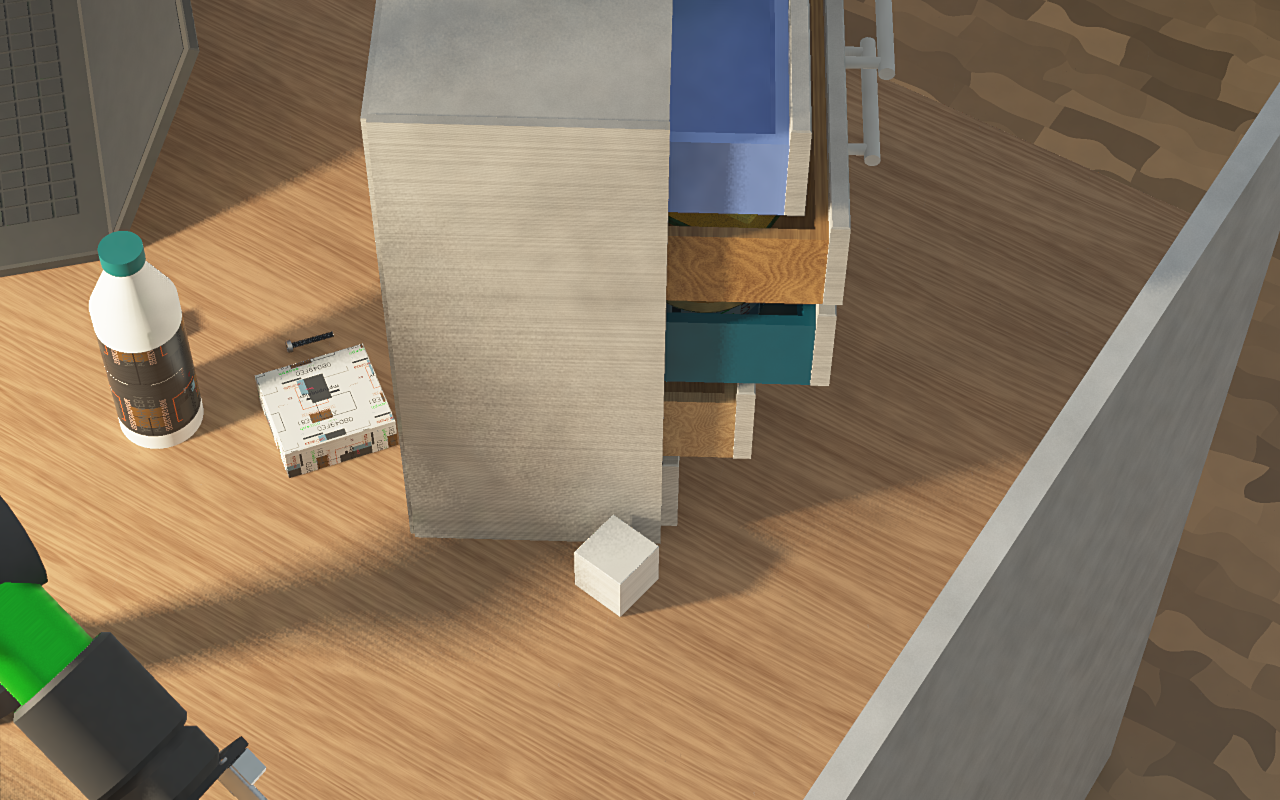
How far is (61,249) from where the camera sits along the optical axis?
1872mm

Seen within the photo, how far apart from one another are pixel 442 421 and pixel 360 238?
1.055 feet

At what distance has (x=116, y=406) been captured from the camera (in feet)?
5.762

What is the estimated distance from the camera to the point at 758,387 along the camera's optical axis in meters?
1.811

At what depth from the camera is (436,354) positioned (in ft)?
5.128

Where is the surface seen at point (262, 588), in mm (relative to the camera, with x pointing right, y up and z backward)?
(-261, -131, -1702)

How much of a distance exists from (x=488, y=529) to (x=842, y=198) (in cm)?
38.9

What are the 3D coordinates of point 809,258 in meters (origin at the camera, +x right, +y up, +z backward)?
(0.103, 0.086, -1.497)

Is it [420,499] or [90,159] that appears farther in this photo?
[90,159]

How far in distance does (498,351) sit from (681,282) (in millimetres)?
129

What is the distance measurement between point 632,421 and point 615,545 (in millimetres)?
106

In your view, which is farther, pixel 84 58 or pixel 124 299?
pixel 84 58

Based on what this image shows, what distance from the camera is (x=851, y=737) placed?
1391 mm

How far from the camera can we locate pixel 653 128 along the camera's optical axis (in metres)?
1.394

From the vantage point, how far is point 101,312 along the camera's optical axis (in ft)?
5.479

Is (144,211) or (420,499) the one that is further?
(144,211)

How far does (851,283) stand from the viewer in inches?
73.72
